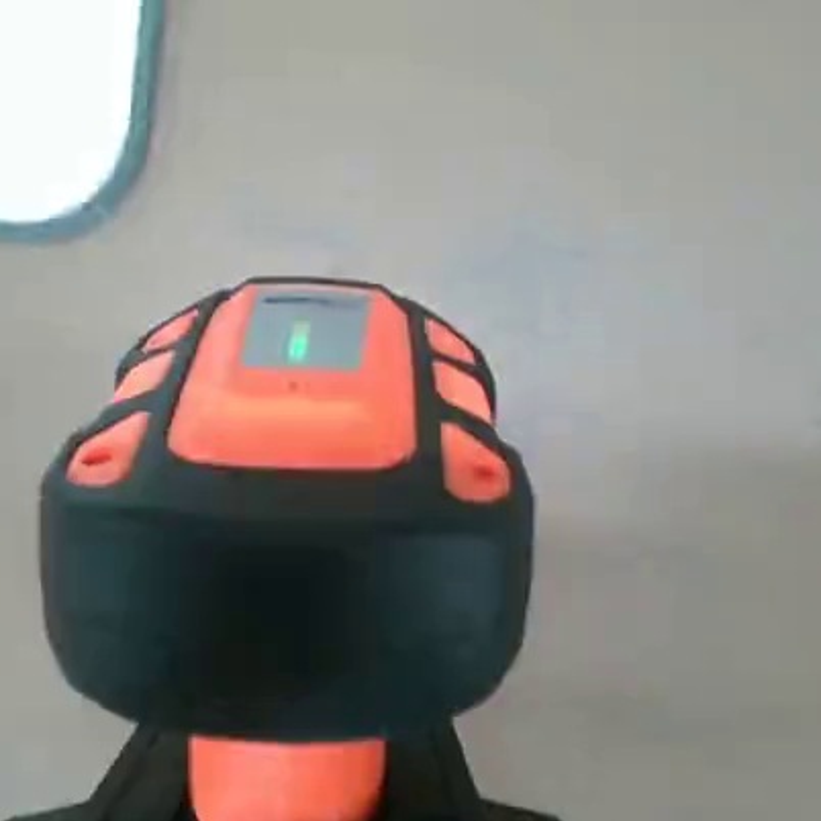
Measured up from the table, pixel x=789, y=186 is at 0.0 inches.
